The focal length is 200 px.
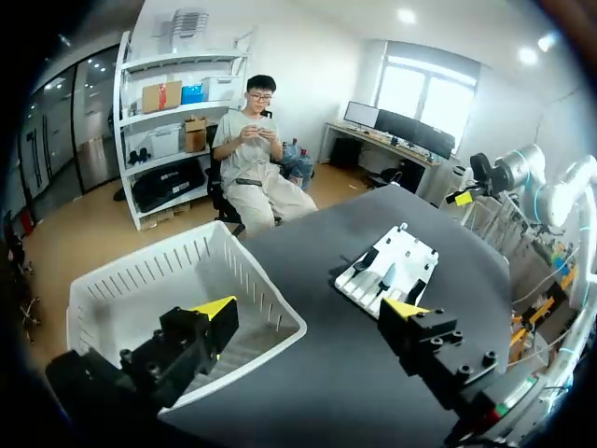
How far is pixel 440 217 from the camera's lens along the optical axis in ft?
2.153

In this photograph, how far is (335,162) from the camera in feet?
10.176

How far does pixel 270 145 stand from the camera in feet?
4.118

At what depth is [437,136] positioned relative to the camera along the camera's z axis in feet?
6.081

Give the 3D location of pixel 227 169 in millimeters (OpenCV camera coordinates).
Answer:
(-519, -382, 1160)

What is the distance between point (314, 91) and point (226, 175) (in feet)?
6.309

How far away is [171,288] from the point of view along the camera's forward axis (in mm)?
271

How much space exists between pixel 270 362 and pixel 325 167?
2.938m

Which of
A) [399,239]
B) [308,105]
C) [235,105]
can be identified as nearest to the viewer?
[399,239]

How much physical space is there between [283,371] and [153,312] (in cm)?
22.7

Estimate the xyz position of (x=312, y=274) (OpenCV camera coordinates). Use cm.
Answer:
(0.9, 8.7, 36.1)

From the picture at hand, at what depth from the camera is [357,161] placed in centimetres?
299.8

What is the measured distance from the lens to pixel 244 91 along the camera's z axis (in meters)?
1.358

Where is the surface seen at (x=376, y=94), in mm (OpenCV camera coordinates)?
(1106, -2138, 2471)

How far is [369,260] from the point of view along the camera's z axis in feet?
1.231

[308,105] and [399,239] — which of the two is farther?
[308,105]

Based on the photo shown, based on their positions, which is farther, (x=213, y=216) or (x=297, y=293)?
(x=213, y=216)

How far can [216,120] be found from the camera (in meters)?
1.527

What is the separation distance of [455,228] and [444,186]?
79.00 inches

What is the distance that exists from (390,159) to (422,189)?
0.798 m

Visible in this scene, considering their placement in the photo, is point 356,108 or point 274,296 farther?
point 356,108

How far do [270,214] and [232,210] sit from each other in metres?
0.269

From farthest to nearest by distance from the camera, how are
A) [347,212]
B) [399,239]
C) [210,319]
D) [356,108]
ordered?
1. [356,108]
2. [347,212]
3. [399,239]
4. [210,319]
